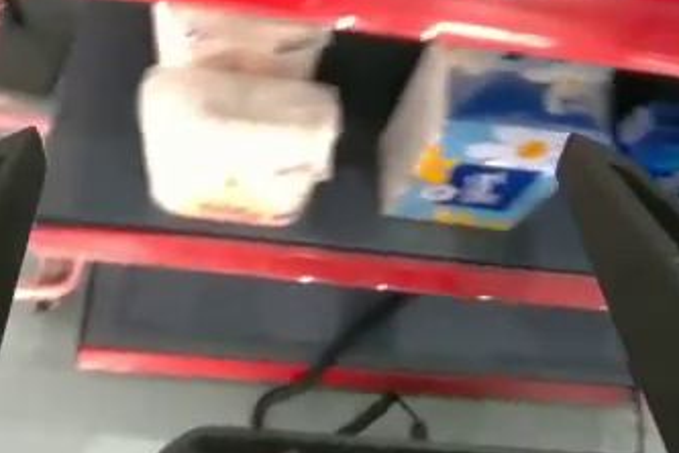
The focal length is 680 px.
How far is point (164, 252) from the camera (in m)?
0.70
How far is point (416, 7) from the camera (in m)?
0.31
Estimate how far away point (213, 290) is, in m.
1.06
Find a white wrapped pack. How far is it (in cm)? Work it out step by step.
Position in the image: (239, 141)
Edge pixels: (143, 137), (330, 158)
Apparent size = sqrt((330 - 143)^2 + (158 - 137)^2) = 188 px
True size ≈ 16.2 cm
Distance from the camera = focal length * true size / apparent size = 680 * 16.2 / 188 = 58.6 cm
